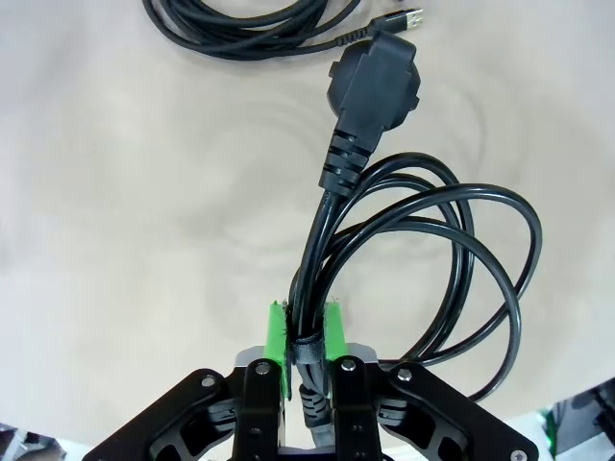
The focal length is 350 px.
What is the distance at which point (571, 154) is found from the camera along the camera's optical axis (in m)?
0.212

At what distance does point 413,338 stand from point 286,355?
183mm

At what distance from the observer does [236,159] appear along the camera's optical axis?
209 millimetres

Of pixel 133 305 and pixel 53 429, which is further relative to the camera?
pixel 53 429

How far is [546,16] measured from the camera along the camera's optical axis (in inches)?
6.77

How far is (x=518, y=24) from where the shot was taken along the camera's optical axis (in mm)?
176

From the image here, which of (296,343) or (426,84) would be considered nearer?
(296,343)

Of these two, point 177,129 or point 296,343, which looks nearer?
point 296,343

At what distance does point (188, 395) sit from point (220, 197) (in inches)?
5.82

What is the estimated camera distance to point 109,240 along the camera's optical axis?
0.225 m

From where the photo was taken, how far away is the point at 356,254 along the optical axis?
235mm

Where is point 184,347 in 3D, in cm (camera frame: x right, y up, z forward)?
(-9.8, -8.9, 26.2)

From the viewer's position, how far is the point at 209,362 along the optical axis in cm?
26.8

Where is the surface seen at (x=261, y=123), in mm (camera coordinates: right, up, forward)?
(-26, 68, 201)

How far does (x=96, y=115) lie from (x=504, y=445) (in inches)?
10.42

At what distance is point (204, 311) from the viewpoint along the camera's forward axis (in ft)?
0.817

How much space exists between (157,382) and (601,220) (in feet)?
1.410
